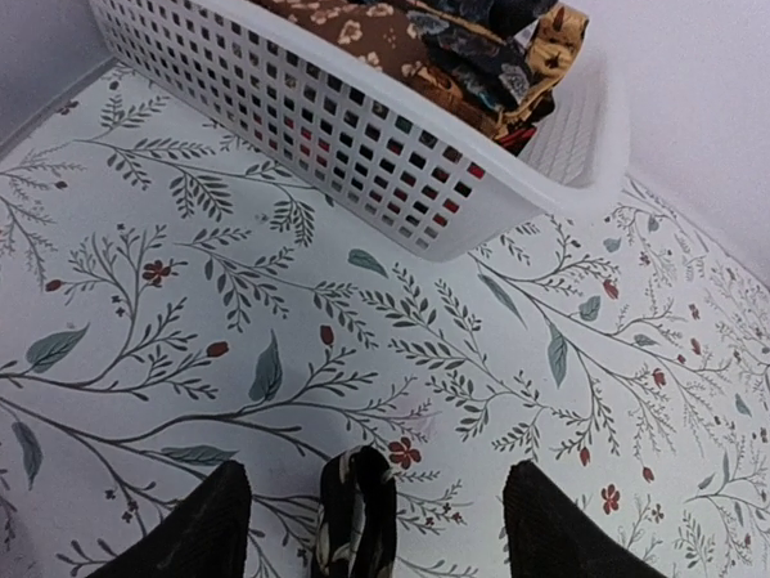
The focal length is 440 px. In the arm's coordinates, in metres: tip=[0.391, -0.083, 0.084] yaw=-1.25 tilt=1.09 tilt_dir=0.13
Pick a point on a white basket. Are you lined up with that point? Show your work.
White basket: pixel (404, 165)
Spot straight below the gripper: (319, 500)
Error right in the picture ≈ 0.014 m
Error up in the picture ≈ 0.121 m
Picture right, in the arm's axes = (cos(yaw), sin(yaw)) = (cos(-1.25), sin(-1.25)) = (0.315, -0.949)
Picture up, in the arm's axes = (-sin(yaw), cos(yaw)) = (0.949, 0.315)
Move = error right · picture right + error up · picture up = 0.014 · (0.315, -0.949) + 0.121 · (0.949, 0.315) = (0.119, 0.025) m
Goal = tip + move = (0.391, -0.083) + (0.119, 0.025) = (0.510, -0.058) m
Length of the move = √(0.119² + 0.025²) = 0.122 m
Lined up (within 0.02 m)? 0.122 ≥ 0.02, so no
